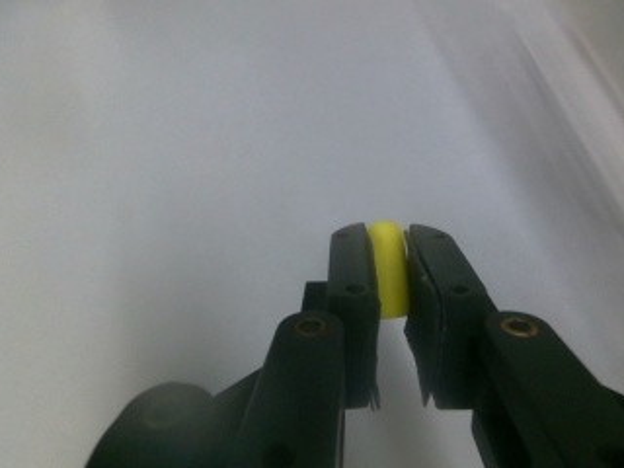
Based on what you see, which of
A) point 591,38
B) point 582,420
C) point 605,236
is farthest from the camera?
point 591,38

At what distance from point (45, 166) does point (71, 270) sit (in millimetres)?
51

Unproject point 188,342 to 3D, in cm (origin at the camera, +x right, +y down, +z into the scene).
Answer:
(-4.3, 3.8, 15.4)

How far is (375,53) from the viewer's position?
0.187m

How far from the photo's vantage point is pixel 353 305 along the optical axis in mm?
78

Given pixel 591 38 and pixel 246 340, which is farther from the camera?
pixel 591 38

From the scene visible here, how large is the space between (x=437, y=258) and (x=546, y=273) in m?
0.079

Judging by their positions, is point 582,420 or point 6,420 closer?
point 582,420

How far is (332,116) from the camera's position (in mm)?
178

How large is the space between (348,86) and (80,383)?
0.503 feet

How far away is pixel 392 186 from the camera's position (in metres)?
0.163

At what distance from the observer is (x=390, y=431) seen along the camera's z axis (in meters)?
0.133

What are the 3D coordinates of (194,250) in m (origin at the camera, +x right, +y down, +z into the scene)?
(-0.045, 0.006, 0.166)

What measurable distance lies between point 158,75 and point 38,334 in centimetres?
12.0

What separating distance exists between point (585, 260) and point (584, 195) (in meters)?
0.025

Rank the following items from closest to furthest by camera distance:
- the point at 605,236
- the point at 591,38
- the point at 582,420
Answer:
the point at 582,420 < the point at 605,236 < the point at 591,38

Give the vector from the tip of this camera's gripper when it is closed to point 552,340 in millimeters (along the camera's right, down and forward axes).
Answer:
(19, 9, -47)

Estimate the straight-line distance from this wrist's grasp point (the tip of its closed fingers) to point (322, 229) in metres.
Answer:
0.053

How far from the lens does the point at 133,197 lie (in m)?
0.178

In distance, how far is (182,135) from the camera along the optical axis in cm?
18.6

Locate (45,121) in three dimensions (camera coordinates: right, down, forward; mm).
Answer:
(-119, -50, 200)

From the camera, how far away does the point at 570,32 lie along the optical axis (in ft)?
0.576

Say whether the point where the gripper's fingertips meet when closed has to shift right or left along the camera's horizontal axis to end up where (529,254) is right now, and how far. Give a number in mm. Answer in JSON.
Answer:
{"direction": "right", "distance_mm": 59}

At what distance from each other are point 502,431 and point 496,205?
10.8cm

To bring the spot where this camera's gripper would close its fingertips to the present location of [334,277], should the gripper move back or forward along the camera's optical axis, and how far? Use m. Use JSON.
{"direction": "back", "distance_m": 0.027}

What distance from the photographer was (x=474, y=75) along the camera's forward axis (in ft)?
0.575

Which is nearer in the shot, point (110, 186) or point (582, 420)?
point (582, 420)
